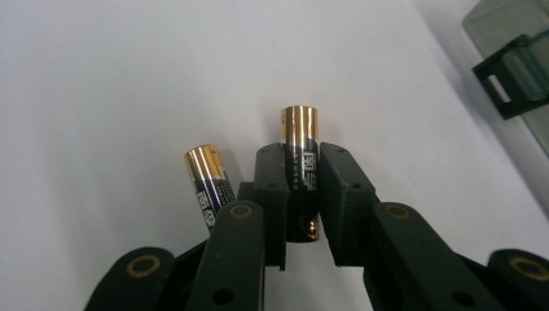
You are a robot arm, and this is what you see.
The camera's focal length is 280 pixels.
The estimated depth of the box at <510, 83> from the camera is 0.109 m.
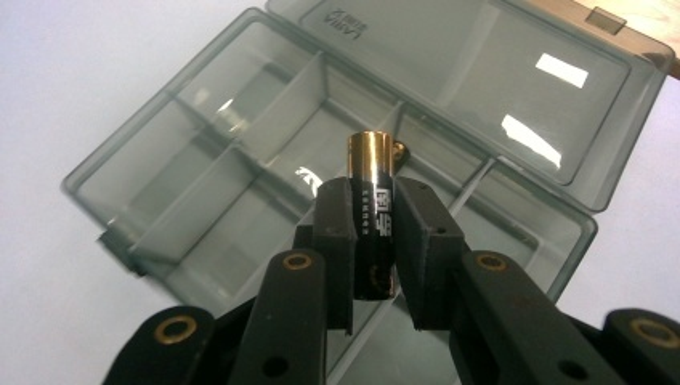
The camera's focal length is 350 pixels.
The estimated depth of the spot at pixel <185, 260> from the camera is 0.182 m.
